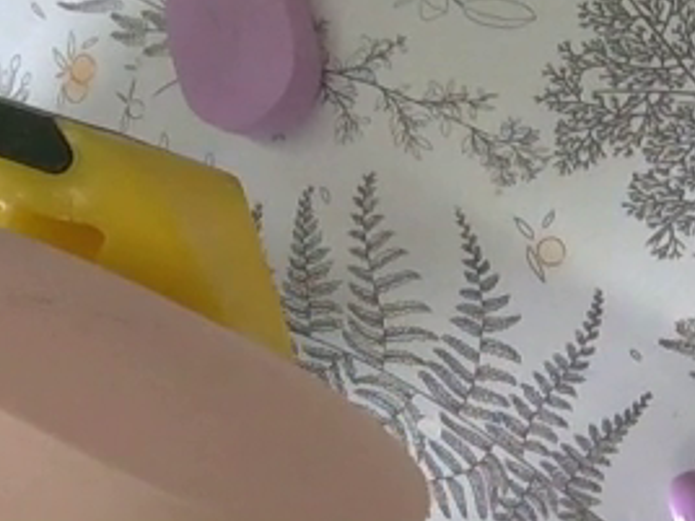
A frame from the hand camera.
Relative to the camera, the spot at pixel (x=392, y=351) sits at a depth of 12 inches.
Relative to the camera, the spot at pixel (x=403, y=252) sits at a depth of 12 inches.
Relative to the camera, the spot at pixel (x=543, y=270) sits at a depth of 11 inches.
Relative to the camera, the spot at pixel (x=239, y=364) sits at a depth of 3 inches.
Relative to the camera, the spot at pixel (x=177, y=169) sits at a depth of 5 inches.
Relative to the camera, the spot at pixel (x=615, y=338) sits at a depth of 11 inches.
